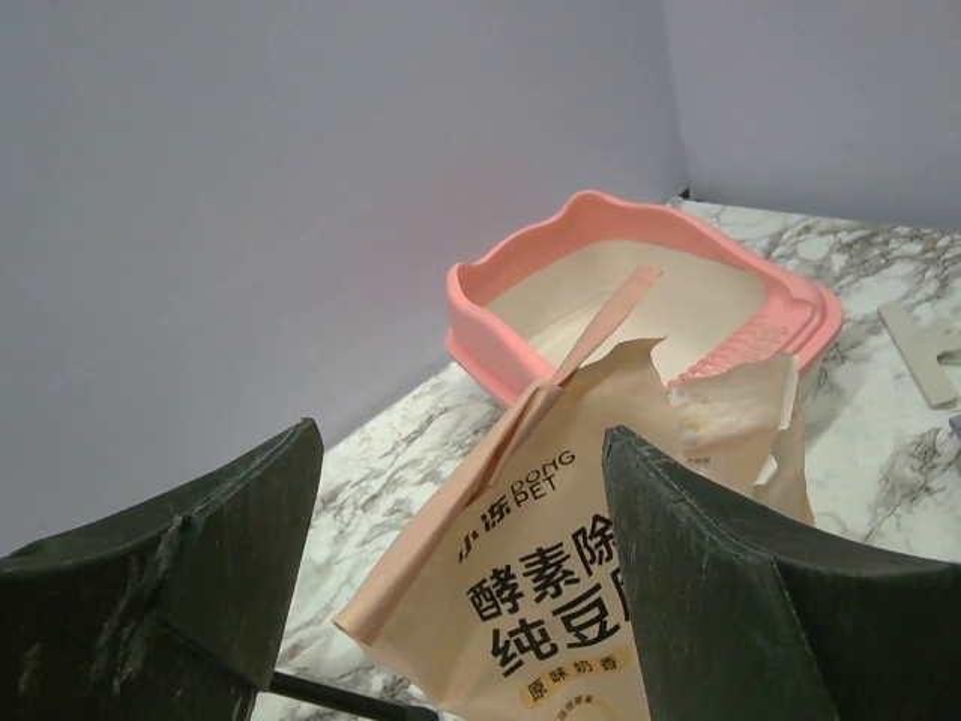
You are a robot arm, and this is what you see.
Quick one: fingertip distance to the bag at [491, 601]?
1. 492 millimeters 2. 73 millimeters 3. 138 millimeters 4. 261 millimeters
3.

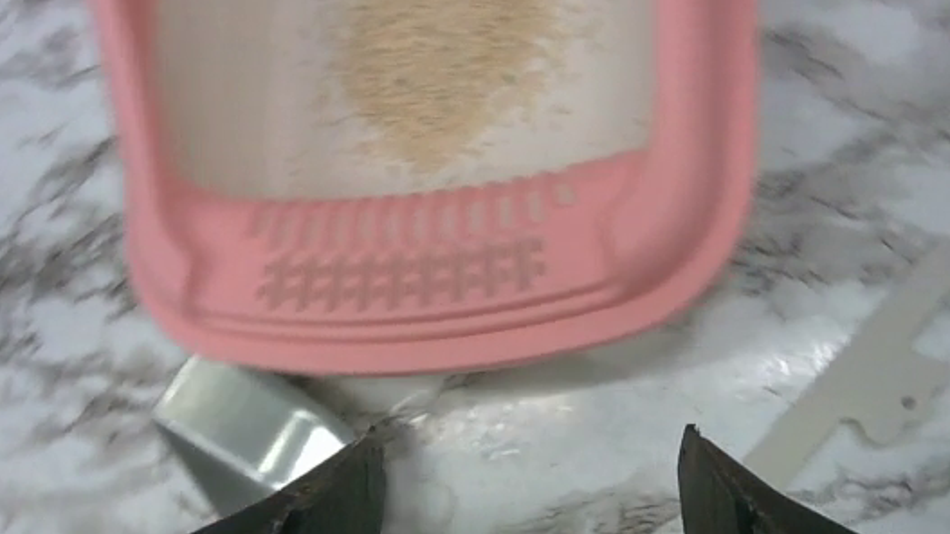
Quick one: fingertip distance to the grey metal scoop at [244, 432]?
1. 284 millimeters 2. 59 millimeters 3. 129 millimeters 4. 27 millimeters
1.

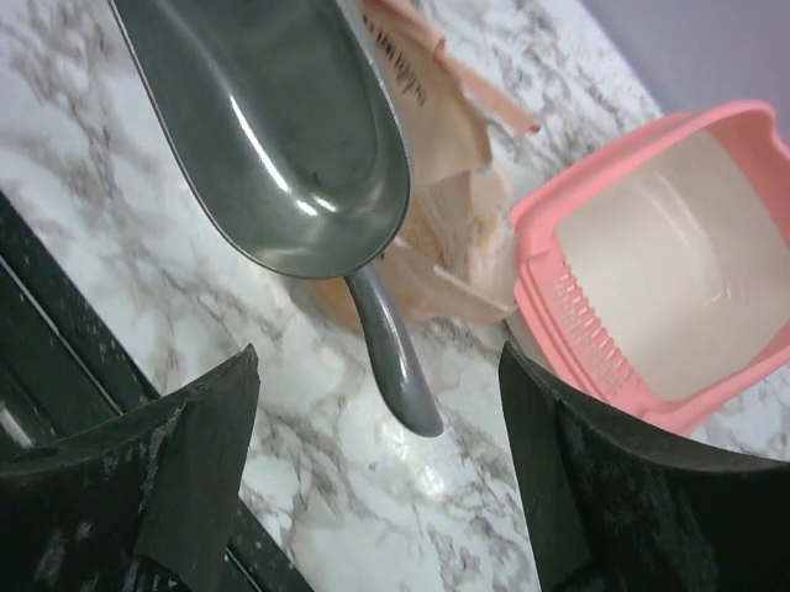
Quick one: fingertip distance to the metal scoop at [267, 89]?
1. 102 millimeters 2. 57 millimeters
1.

